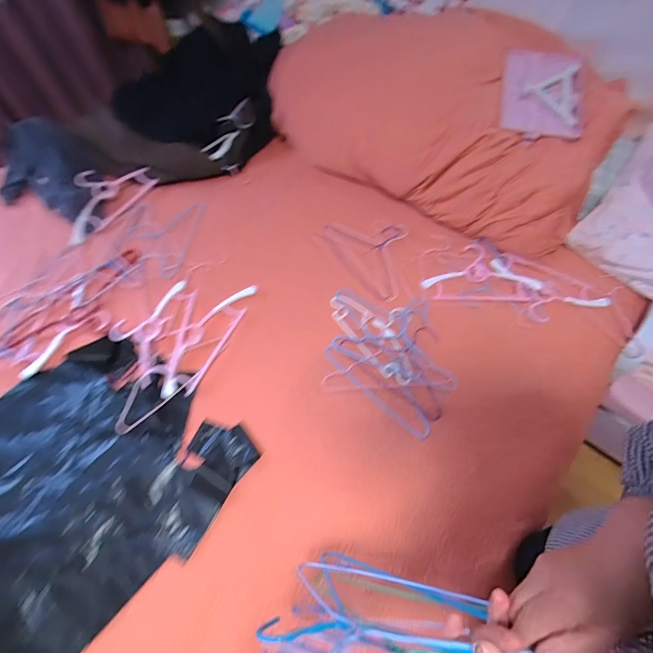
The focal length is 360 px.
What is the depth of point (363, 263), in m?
0.99
